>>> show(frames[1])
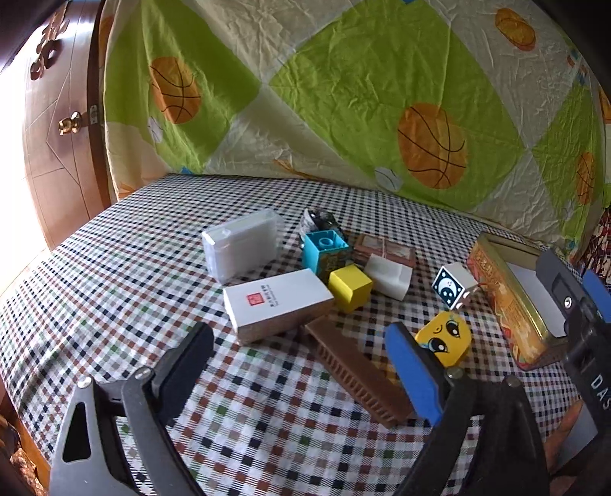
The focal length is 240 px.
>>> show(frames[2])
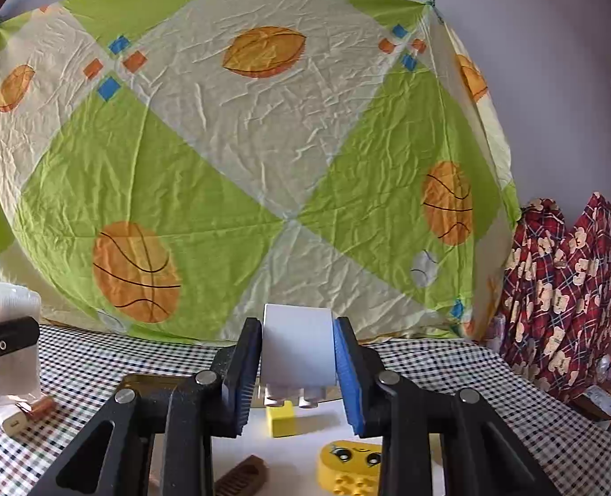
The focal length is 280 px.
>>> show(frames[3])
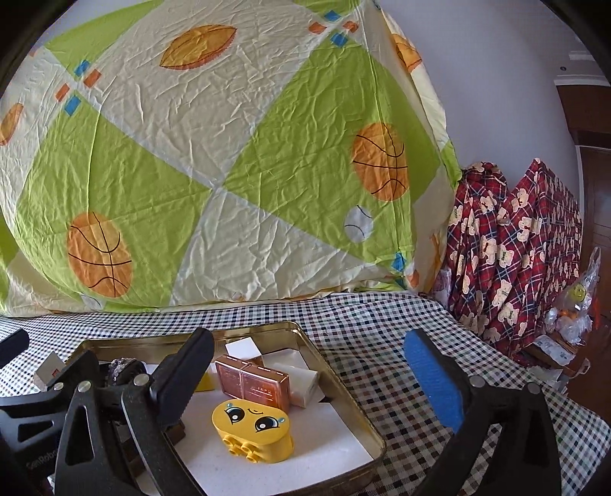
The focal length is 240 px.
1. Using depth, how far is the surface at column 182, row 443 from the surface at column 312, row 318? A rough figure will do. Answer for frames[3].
Just about 267 mm.
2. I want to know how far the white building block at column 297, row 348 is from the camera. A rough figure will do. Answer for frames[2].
Approximately 108 mm.
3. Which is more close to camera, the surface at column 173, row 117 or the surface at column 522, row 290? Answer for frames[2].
The surface at column 173, row 117.
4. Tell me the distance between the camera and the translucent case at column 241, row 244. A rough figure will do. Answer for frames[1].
205 mm from the camera.
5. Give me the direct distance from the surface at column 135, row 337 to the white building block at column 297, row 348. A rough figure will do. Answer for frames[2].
roughly 438 mm
